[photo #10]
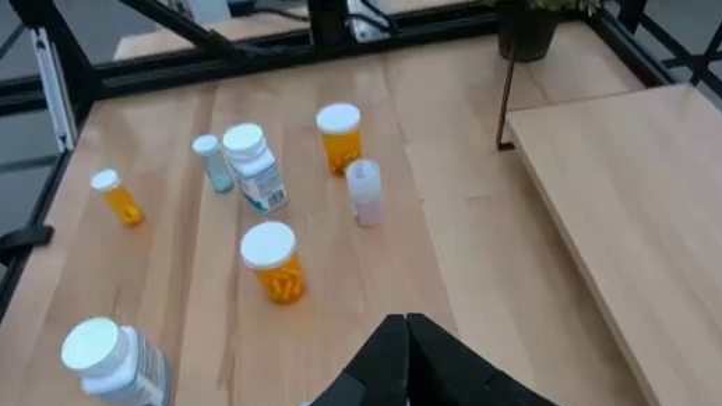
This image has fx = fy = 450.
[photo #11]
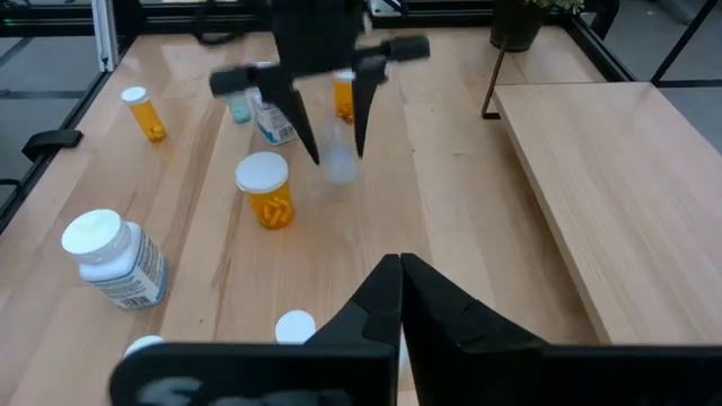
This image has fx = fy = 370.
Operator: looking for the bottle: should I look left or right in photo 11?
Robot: left
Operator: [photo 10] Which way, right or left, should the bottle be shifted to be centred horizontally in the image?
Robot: right
